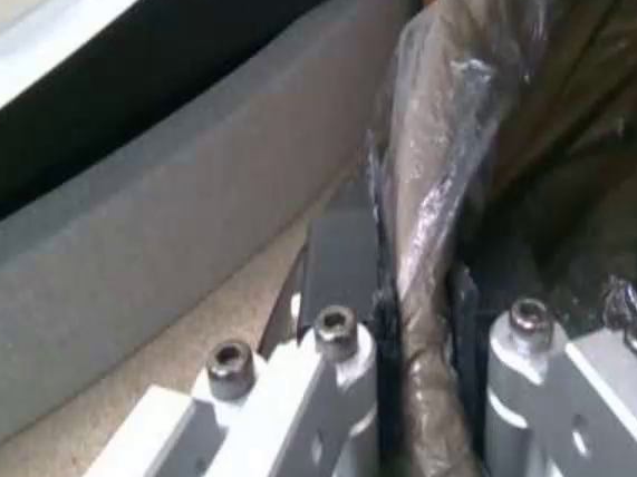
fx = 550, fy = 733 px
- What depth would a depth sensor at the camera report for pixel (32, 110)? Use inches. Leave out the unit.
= 20.7
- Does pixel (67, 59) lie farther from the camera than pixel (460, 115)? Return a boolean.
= true
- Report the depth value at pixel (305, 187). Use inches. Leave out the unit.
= 31.5
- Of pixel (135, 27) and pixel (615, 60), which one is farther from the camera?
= pixel (135, 27)
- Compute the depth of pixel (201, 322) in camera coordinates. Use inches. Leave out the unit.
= 28.2
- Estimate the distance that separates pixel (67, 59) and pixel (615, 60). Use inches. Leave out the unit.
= 19.1
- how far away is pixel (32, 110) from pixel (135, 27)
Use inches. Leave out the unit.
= 4.4
